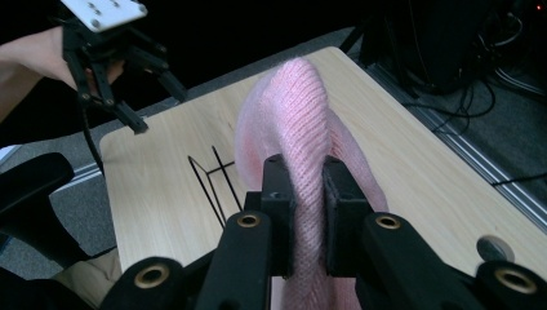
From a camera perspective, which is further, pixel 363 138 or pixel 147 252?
pixel 363 138

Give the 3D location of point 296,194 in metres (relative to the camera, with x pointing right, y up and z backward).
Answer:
(0.007, -0.012, -0.087)

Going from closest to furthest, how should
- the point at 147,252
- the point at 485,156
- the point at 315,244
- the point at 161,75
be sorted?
the point at 315,244 < the point at 161,75 < the point at 147,252 < the point at 485,156

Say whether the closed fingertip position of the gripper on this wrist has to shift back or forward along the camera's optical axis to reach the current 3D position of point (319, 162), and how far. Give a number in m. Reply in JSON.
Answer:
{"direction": "back", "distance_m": 0.019}

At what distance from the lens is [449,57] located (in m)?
1.31

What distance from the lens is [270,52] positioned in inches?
55.62

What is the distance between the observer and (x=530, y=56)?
145.3 cm

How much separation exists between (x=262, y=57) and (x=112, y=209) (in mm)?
1117

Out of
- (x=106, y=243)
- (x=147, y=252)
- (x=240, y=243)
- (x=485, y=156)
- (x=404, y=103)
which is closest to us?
(x=240, y=243)

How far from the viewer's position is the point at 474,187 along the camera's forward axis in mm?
462

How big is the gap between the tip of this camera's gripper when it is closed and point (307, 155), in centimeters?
2.3

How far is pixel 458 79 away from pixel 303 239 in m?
1.69

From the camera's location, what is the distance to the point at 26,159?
138.7cm

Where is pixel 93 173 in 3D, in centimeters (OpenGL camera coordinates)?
(-84.4, -8.4, -131.3)

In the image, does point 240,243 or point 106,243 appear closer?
point 240,243

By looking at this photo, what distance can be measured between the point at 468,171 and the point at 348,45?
119.6cm

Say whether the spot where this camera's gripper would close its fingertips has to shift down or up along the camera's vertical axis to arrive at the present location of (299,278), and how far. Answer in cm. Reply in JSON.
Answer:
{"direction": "down", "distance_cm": 2.9}

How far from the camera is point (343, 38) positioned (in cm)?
172.9

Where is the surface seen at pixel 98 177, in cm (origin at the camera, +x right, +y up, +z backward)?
(-81.2, -10.1, -130.1)

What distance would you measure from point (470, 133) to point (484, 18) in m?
0.50

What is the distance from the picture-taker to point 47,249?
1.969ft

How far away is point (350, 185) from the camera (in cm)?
8.4

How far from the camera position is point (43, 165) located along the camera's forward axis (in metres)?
0.51

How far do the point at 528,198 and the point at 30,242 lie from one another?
1627 millimetres

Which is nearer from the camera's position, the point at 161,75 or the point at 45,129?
the point at 161,75

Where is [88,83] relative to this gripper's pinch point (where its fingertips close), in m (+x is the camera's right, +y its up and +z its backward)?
(-0.207, 0.086, -0.186)

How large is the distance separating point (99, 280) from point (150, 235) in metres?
0.16
